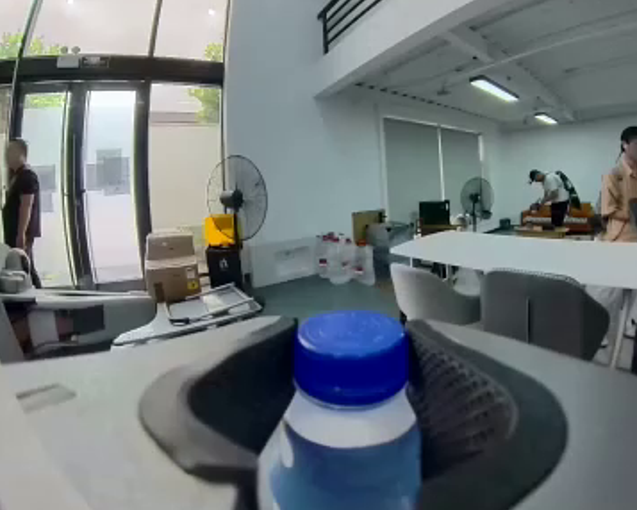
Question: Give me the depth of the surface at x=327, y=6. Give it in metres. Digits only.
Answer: 2.70

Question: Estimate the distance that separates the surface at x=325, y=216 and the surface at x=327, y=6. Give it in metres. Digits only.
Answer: 2.99

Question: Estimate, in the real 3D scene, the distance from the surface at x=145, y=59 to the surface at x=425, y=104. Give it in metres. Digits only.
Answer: 4.67

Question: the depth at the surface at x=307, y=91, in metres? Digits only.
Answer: 3.21

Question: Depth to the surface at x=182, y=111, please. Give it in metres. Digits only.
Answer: 2.92

